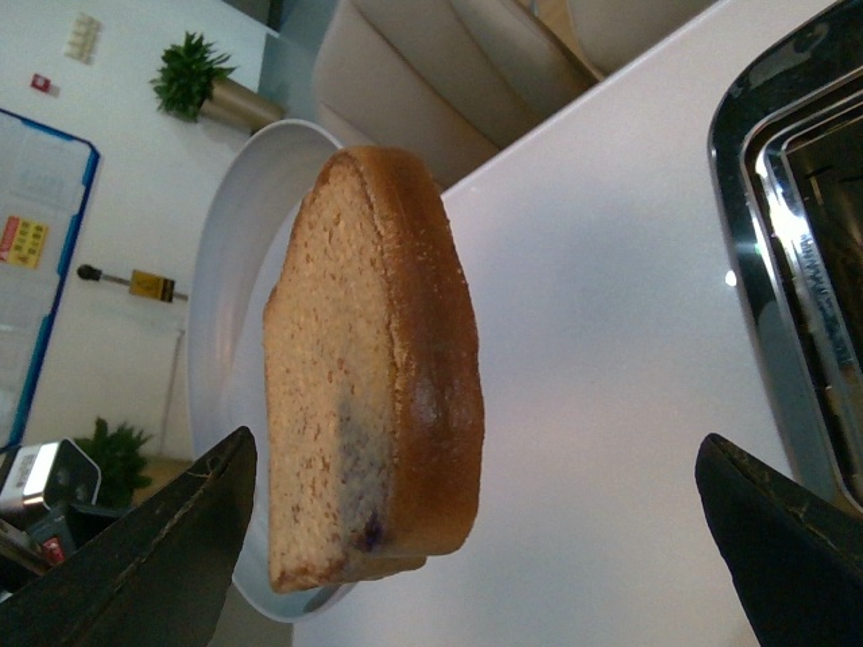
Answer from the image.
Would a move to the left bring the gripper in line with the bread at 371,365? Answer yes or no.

yes

